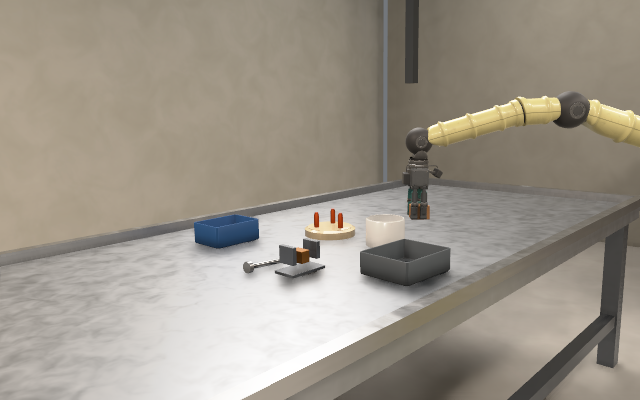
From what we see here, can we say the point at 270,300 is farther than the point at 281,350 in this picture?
Yes

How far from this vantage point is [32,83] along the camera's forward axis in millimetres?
4032

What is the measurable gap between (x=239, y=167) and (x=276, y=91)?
948mm

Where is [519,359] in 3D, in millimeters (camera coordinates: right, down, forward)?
(1068, 854, 2869)

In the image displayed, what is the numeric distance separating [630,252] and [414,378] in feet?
10.694

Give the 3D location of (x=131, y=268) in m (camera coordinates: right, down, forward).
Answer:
(-0.601, 0.219, 1.709)

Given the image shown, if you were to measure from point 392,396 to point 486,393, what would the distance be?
44.7cm

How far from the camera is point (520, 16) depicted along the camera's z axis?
5.536 metres

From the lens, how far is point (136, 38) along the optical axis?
4588 mm

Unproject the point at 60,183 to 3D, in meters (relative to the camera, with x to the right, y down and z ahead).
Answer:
(-2.060, -0.131, 4.254)

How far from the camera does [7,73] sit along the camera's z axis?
3905 millimetres

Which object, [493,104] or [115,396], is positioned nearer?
[115,396]

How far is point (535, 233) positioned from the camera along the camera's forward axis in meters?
2.078

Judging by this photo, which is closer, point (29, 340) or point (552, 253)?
point (29, 340)

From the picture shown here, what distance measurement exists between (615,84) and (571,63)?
1.517ft

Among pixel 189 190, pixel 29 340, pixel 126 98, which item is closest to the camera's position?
pixel 29 340

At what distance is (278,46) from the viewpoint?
5747 millimetres

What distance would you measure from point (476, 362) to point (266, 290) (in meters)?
1.790

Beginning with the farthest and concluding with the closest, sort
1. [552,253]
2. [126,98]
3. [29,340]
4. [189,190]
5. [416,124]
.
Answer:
1. [416,124]
2. [189,190]
3. [126,98]
4. [552,253]
5. [29,340]

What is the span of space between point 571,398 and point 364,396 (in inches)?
37.60

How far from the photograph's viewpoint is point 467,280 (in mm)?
1406

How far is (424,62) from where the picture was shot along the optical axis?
20.939 feet

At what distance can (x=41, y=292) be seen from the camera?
1494 mm
